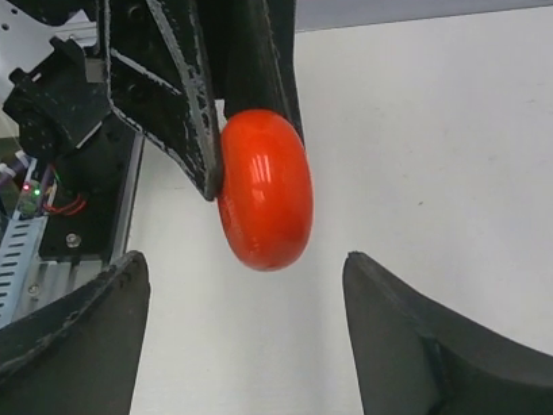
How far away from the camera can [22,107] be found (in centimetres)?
42.0

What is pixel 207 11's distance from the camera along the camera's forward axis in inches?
8.08

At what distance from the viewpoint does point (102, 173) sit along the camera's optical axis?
506 millimetres

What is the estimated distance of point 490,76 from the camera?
1.911 ft

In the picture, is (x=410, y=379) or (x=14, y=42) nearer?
(x=410, y=379)

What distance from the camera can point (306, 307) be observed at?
42.9 centimetres

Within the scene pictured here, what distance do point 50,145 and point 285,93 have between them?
1.071 ft

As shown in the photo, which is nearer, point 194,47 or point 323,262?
point 194,47

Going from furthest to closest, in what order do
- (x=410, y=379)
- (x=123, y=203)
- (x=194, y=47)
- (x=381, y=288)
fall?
(x=123, y=203) → (x=194, y=47) → (x=381, y=288) → (x=410, y=379)

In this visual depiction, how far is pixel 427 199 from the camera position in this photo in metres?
0.486

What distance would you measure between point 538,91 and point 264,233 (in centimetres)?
52.0

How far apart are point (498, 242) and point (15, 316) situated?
1.375 ft

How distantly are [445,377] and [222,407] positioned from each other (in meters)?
0.340

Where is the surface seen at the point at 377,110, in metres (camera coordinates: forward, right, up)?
(0.565, 0.107, 0.104)

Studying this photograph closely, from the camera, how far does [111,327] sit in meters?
0.107

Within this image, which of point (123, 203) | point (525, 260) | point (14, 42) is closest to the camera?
point (14, 42)

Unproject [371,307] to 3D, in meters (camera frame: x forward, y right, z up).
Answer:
(0.117, 0.021, -0.022)

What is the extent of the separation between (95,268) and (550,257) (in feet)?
1.283

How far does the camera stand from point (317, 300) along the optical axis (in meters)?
0.431

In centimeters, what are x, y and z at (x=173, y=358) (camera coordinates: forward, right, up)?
(41.0, -8.1, -11.9)

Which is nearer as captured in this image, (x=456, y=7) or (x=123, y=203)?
(x=123, y=203)

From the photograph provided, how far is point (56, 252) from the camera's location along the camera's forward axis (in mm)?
479

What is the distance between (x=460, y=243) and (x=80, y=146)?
1.126 feet
